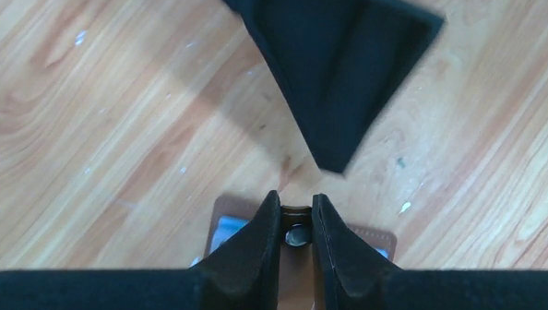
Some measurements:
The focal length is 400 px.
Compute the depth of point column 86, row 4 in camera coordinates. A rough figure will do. 25 centimeters
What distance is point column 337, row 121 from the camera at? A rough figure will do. 16 centimeters
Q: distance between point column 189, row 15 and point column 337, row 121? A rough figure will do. 14 centimeters
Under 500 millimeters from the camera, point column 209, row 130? Yes
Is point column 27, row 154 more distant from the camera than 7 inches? Yes
